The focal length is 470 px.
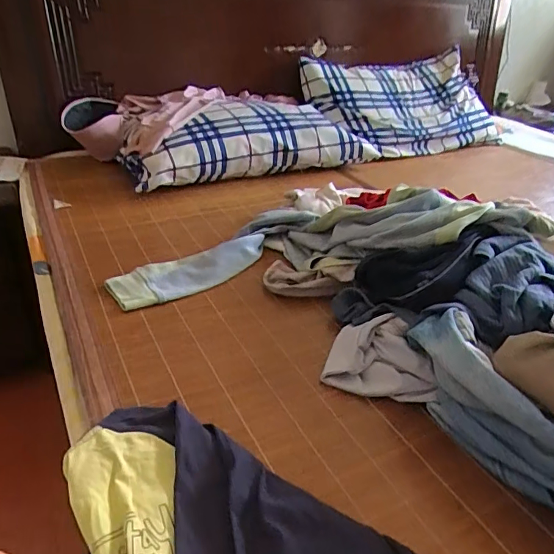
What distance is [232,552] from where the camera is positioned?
0.407 metres

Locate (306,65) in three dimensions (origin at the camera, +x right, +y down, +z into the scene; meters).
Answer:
(0.093, -0.663, 1.473)

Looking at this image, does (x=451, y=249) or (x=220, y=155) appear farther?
(x=220, y=155)

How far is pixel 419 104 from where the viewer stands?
5.022 feet

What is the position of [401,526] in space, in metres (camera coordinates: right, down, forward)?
(0.117, 0.235, 0.442)

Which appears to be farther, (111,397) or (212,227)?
(212,227)

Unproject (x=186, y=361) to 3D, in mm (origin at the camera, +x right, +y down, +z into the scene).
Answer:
(-120, 112, 624)

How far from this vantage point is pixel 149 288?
2.395 feet

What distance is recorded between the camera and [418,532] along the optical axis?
1.438 feet

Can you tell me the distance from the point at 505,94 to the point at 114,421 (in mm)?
2113

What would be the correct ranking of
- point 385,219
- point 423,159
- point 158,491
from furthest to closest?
point 423,159 → point 385,219 → point 158,491

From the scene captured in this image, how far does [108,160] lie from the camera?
114.8 cm

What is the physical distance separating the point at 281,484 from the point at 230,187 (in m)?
0.777

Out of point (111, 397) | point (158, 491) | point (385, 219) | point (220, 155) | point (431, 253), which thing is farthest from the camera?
point (220, 155)

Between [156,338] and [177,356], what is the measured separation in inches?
1.77

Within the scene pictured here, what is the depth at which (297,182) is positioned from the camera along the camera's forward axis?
1.187 meters

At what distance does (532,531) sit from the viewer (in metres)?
0.454

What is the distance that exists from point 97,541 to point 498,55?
2221mm

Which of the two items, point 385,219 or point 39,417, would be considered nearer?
point 385,219

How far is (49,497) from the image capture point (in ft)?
3.841

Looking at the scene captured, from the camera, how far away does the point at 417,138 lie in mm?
1441

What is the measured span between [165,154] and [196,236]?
0.216 meters

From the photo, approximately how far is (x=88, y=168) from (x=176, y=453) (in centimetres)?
80.3
